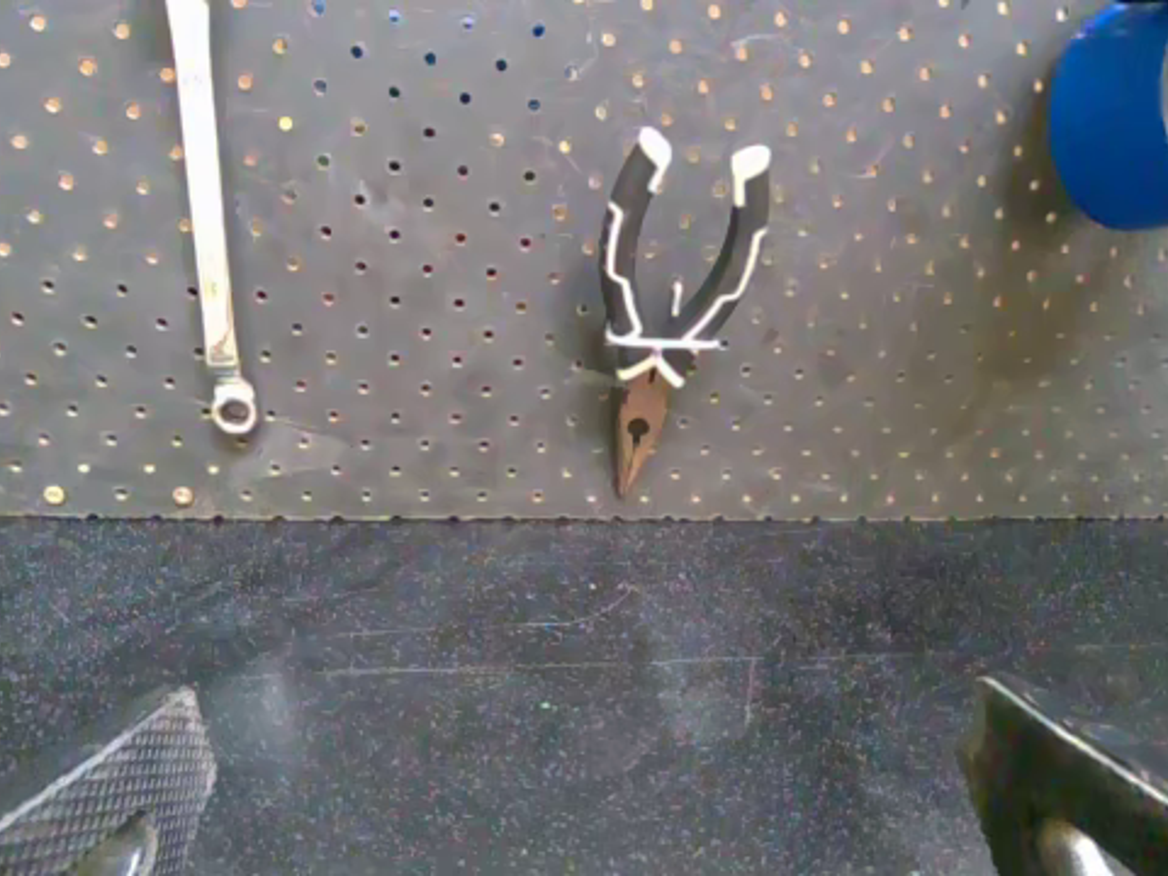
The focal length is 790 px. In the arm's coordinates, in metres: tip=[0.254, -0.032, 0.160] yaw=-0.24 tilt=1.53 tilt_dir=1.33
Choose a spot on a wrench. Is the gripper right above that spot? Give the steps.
Wrench: at (200, 222)
Going straight down, the gripper lands: below the image
Gap right in the image ~ -0.153 m
Gap up in the image ~ 0.221 m
Image right, in the arm's axes = (cos(yaw), sin(yaw)) = (cos(-0.24), sin(-0.24)) = (0.971, -0.238)
Image up, in the arm's axes = (-sin(yaw), cos(yaw)) = (0.238, 0.971)
Move = gap right * image right + gap up * image up = -0.153 * (0.971, -0.238) + 0.221 * (0.238, 0.971) = (-0.096, 0.251) m
New position = tip + move = (0.254, -0.032) + (-0.096, 0.251) = (0.158, 0.219) m
Distance to move = sqrt((-0.096)**2 + 0.251**2) = 0.269 m
Lined up (within 0.02 m)? 0.269 >= 0.02, so no
